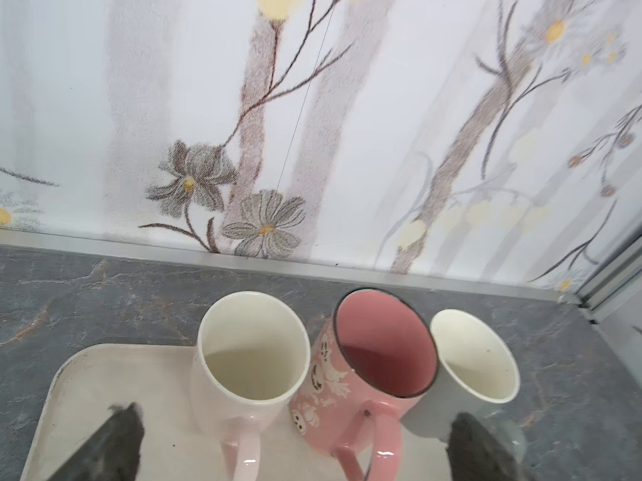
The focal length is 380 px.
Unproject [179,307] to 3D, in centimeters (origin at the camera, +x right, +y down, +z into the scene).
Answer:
(-14.5, 6.3, 38.4)

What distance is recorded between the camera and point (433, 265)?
0.593 metres

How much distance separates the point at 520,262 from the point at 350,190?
13.45 inches

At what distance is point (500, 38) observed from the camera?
0.382 m

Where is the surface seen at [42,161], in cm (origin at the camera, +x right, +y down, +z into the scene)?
(-28.0, -7.5, 35.5)

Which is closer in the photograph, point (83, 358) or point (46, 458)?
point (46, 458)

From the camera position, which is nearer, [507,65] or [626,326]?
[507,65]

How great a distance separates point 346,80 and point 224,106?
12.4 cm

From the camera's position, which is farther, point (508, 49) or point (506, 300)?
point (506, 300)

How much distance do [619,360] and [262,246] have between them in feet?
1.773

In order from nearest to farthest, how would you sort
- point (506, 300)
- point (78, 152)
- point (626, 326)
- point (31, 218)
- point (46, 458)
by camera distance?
point (46, 458)
point (78, 152)
point (31, 218)
point (506, 300)
point (626, 326)

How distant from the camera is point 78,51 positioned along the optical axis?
300mm

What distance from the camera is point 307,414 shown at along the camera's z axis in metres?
0.322

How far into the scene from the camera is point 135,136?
1.187ft

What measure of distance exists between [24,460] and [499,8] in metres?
0.526

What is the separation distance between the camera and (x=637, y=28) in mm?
407

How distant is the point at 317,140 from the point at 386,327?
0.199 metres

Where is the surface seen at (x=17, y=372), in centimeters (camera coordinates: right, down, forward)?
(-24.2, 9.8, 29.2)

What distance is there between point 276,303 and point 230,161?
17.7cm

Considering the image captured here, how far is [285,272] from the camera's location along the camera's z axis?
1.585ft

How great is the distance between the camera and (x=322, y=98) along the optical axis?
38.2 cm

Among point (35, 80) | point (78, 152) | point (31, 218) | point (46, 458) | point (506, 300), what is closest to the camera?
point (46, 458)

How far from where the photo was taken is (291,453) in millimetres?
331
